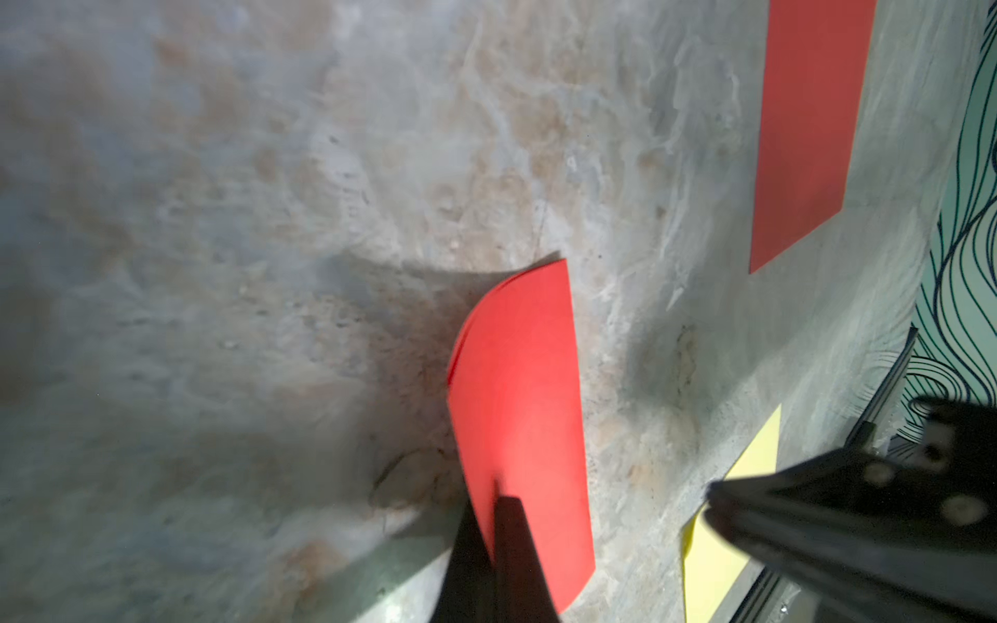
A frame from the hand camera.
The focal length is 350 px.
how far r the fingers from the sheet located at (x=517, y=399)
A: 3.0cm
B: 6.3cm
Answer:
A: 3.0cm
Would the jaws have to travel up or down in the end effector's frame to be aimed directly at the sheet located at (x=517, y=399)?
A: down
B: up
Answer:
B: up
